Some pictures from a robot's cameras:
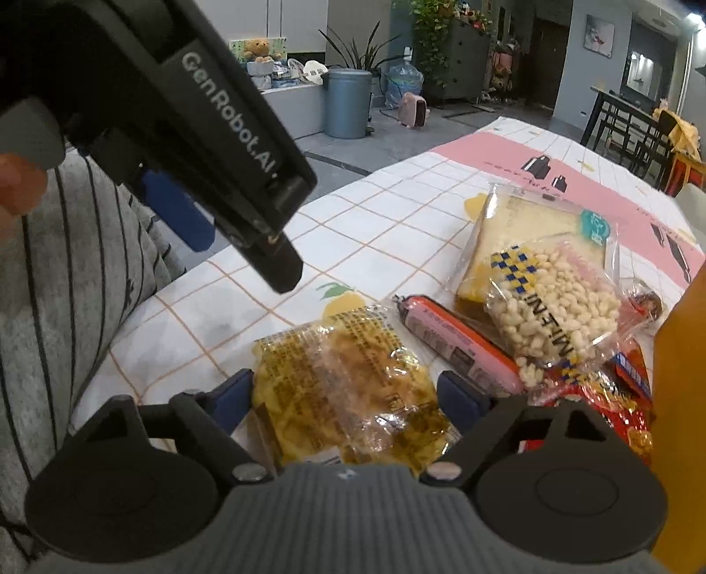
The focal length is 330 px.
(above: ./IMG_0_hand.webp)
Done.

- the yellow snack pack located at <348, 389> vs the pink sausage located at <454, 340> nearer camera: The yellow snack pack.
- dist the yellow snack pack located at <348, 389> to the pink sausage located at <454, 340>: 7 centimeters.
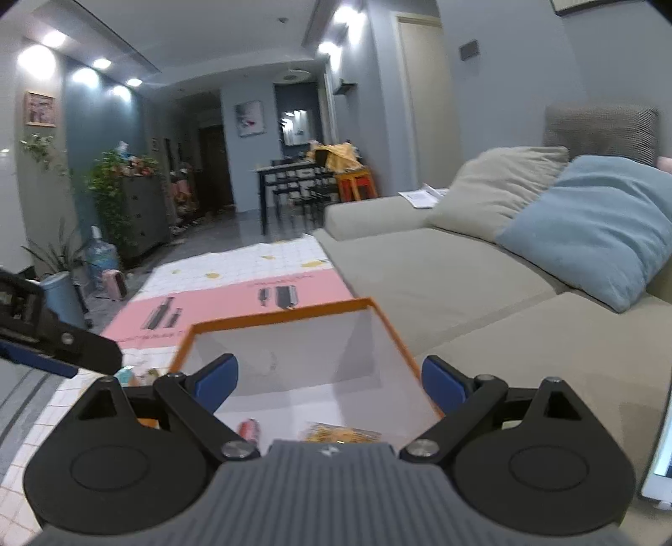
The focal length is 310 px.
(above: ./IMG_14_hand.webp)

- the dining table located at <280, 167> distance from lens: 328 centimeters.
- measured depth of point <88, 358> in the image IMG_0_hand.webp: 14 centimeters.
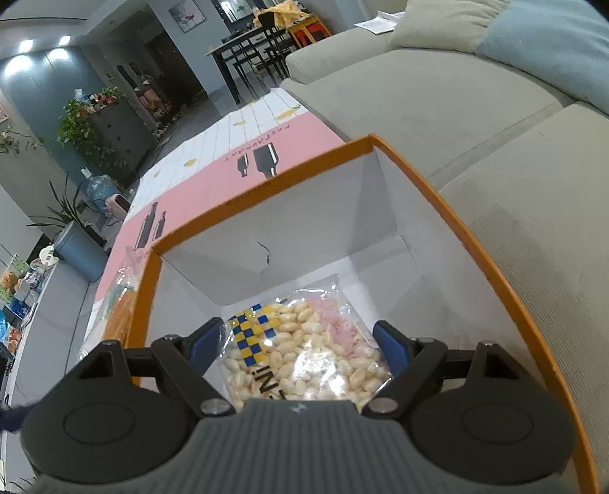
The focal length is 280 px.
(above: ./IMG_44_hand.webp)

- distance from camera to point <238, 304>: 26 centimeters.
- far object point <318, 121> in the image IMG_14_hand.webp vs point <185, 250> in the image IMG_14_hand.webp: Point <318, 121> in the image IMG_14_hand.webp.
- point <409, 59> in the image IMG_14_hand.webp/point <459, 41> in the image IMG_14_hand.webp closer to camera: Point <459, 41> in the image IMG_14_hand.webp.
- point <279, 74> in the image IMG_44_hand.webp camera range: 309 centimeters.
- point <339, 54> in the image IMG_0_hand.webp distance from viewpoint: 176 centimeters.
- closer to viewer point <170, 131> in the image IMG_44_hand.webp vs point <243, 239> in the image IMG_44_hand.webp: Point <243, 239> in the image IMG_44_hand.webp.
